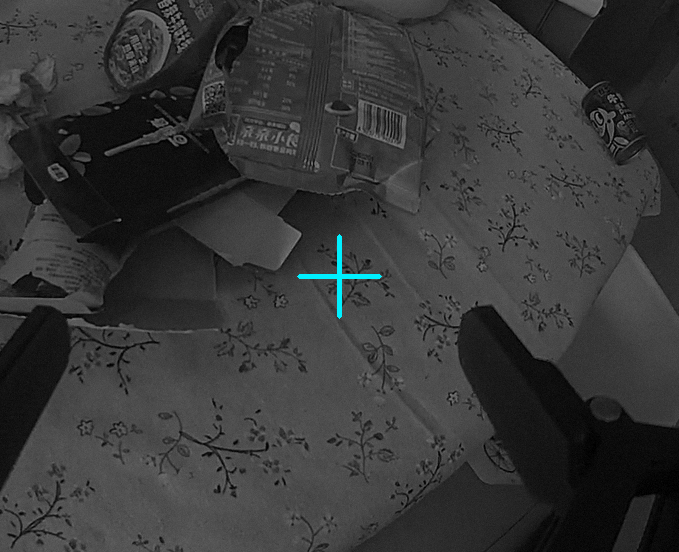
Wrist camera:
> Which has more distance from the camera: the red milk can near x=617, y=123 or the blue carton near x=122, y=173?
the red milk can
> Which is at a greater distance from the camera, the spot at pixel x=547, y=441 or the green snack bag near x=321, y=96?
the green snack bag near x=321, y=96
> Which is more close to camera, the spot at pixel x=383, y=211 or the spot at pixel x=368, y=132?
the spot at pixel x=368, y=132
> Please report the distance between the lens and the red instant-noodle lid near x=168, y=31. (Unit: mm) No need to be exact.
291 millimetres
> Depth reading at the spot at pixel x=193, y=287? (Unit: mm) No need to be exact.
269 millimetres
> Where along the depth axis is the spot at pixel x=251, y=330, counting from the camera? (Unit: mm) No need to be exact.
275 millimetres
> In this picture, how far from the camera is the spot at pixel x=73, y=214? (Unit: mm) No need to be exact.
190 millimetres
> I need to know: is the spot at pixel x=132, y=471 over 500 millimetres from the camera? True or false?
false
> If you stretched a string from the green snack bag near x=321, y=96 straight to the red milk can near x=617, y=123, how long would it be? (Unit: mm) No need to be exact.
373 millimetres
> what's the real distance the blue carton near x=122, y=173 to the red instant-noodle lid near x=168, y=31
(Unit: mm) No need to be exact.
146 millimetres
